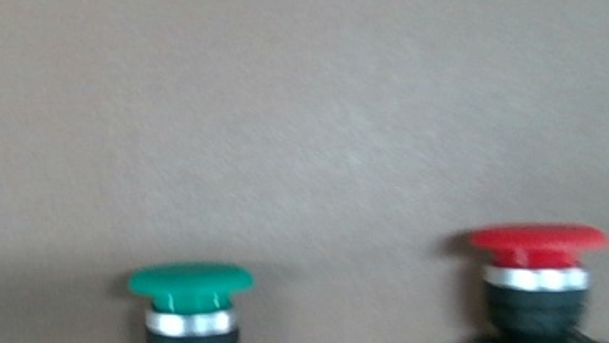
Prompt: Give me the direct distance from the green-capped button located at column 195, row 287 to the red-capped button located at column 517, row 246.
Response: Straight line: 3.8in.

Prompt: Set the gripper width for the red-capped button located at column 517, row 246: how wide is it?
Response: Somewhere near 0.5in.

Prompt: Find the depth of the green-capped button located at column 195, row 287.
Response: About 7.3in.

